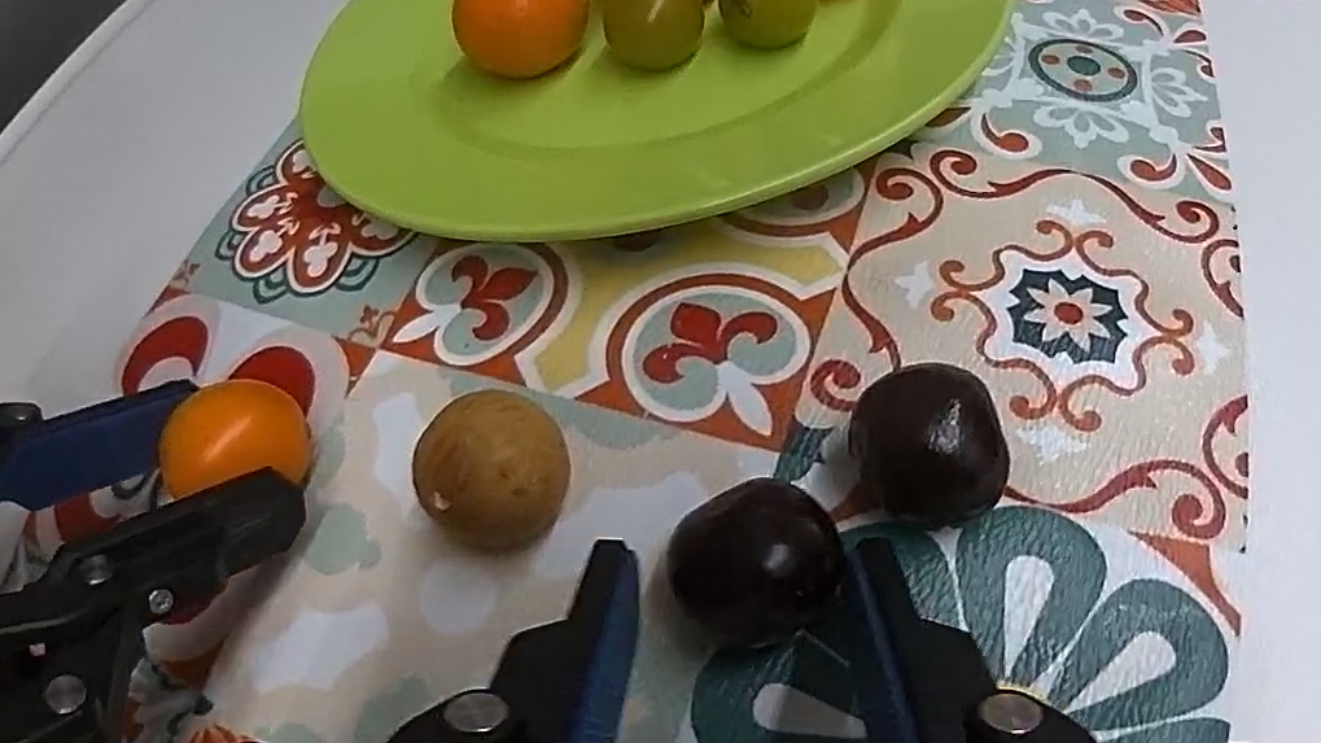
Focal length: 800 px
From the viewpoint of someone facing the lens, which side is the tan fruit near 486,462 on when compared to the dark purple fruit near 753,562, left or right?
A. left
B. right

B

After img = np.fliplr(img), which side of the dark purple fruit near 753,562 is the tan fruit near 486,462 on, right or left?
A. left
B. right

B

